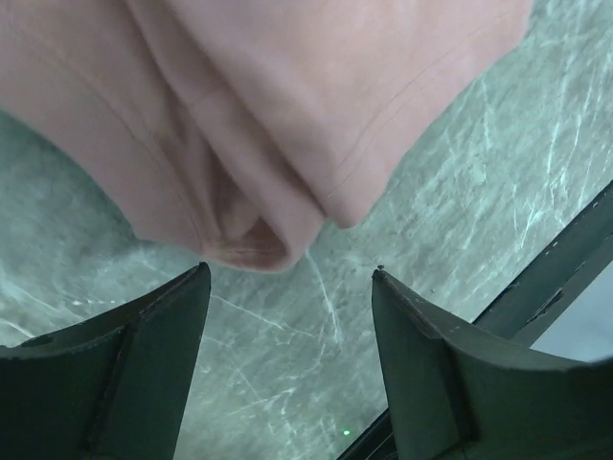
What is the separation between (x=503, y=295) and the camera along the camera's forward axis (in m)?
0.34

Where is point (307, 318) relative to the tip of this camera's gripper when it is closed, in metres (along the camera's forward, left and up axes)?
(0.078, -0.008, -0.035)

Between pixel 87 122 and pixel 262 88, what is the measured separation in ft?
0.20

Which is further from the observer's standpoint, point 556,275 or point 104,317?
point 556,275

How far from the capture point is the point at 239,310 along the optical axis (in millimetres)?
200

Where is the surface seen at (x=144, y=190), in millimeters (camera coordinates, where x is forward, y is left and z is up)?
(145, 62, 16)

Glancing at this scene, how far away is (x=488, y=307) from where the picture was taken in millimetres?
335

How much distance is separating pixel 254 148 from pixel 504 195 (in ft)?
0.69

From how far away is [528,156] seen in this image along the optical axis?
26.0 cm

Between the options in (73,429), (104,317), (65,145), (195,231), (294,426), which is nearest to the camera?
(73,429)

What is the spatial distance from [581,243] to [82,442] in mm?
423

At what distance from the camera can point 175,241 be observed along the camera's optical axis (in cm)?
15.7

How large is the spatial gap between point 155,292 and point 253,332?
4.26 inches

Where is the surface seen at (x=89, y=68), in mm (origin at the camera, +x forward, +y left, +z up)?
(121, 71, 54)

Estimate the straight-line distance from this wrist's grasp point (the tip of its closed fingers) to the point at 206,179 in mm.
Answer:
52

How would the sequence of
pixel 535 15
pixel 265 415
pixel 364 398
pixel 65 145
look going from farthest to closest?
pixel 364 398 > pixel 265 415 > pixel 535 15 > pixel 65 145

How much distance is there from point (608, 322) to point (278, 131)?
23.41 inches

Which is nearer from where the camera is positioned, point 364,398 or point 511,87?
point 511,87

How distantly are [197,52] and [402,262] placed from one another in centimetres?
17.8

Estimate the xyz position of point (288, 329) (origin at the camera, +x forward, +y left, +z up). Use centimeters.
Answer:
(22.4, 1.0, -5.8)

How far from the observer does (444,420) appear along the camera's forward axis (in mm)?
72

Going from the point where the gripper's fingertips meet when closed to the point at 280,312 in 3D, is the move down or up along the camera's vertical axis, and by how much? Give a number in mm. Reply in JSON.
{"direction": "down", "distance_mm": 28}

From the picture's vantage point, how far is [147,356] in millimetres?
92

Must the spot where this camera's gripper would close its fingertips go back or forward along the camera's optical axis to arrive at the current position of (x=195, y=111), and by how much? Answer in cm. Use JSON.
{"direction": "back", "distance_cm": 2.1}

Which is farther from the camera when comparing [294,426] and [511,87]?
[294,426]

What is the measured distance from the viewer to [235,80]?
12.2cm

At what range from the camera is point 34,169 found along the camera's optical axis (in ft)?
0.42
